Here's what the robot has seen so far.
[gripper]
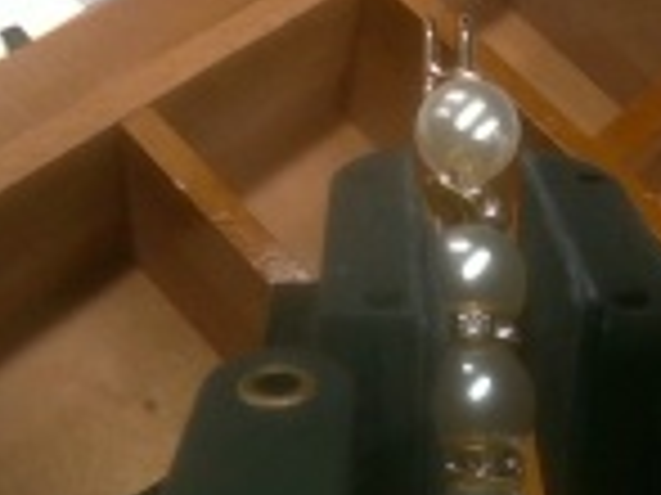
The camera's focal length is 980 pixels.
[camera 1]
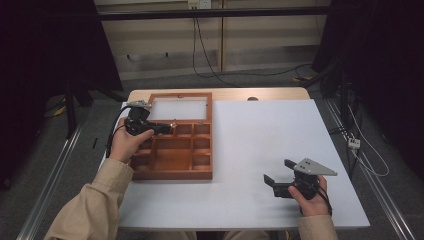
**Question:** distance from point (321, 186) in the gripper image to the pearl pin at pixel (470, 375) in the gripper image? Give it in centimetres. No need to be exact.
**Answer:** The estimated distance from the pearl pin at pixel (470, 375) in the gripper image to point (321, 186) in the gripper image is 15 centimetres.

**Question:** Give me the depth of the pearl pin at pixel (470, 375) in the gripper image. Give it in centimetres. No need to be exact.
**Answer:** The range from the camera to the pearl pin at pixel (470, 375) in the gripper image is 9 centimetres.

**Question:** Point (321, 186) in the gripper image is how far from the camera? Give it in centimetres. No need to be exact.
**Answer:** The depth of point (321, 186) in the gripper image is 23 centimetres.

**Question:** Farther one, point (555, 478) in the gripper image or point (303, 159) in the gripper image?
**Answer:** Between point (555, 478) in the gripper image and point (303, 159) in the gripper image, the one lying at greater depth is point (303, 159) in the gripper image.

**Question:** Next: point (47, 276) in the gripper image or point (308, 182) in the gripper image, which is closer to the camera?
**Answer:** Depth-wise, of point (47, 276) in the gripper image and point (308, 182) in the gripper image, the nearer is point (47, 276) in the gripper image.

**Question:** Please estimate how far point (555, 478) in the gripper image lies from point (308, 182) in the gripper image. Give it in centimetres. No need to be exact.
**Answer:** Measured in 3D, the distance from point (555, 478) in the gripper image to point (308, 182) in the gripper image is 15 centimetres.

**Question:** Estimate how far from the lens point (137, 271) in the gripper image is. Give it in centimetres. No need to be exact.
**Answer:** The z-distance from the camera to point (137, 271) in the gripper image is 21 centimetres.

